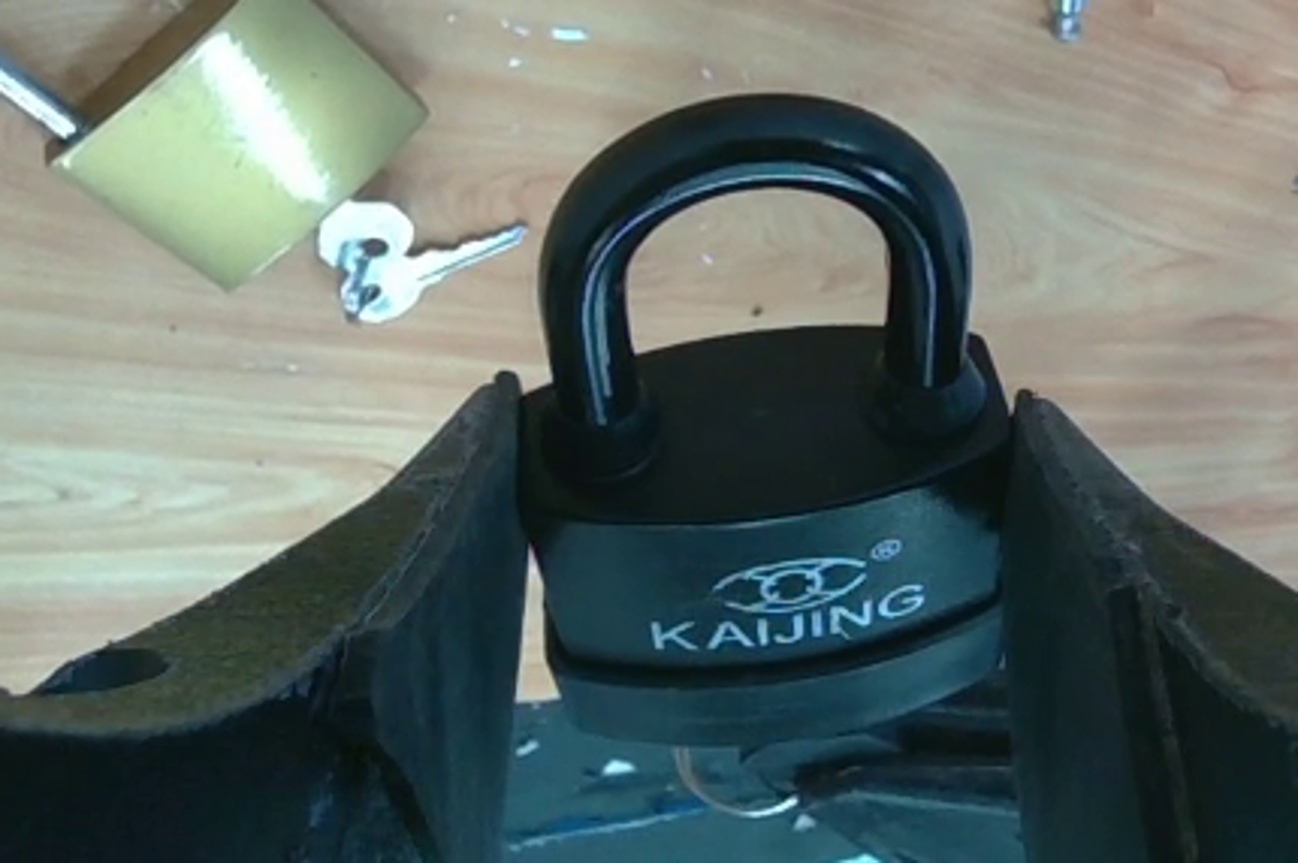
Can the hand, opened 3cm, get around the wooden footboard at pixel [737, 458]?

Not visible

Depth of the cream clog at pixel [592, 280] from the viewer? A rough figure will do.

Not found

